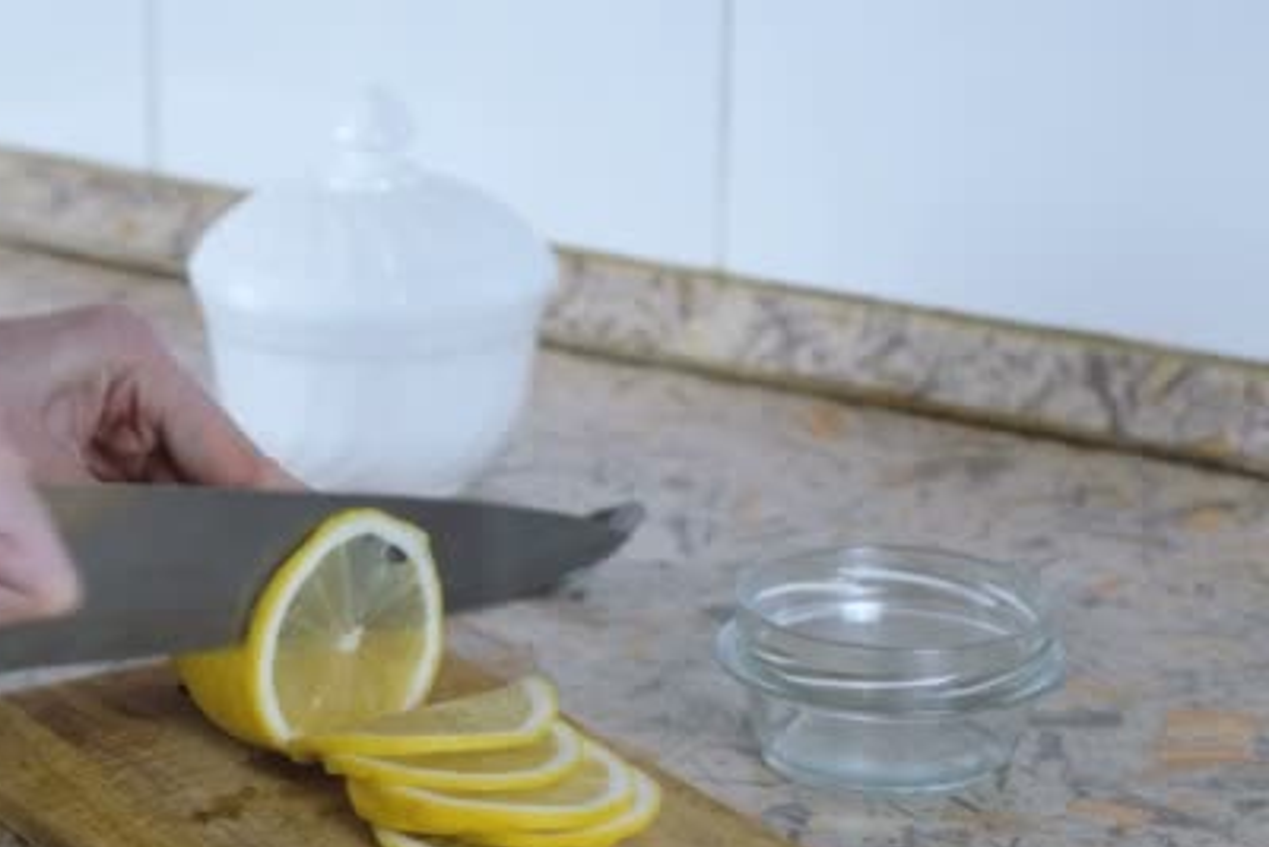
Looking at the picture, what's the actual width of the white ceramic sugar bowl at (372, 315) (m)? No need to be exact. About 0.11 meters
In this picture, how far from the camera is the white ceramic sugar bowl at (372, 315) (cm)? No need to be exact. About 124 centimeters
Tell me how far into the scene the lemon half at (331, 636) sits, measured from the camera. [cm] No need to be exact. About 111 centimeters
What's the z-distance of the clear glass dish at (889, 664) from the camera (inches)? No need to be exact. About 42 inches
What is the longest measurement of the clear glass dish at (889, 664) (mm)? About 89 millimeters
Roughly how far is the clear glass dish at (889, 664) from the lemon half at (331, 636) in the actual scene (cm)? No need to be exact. About 14 centimeters
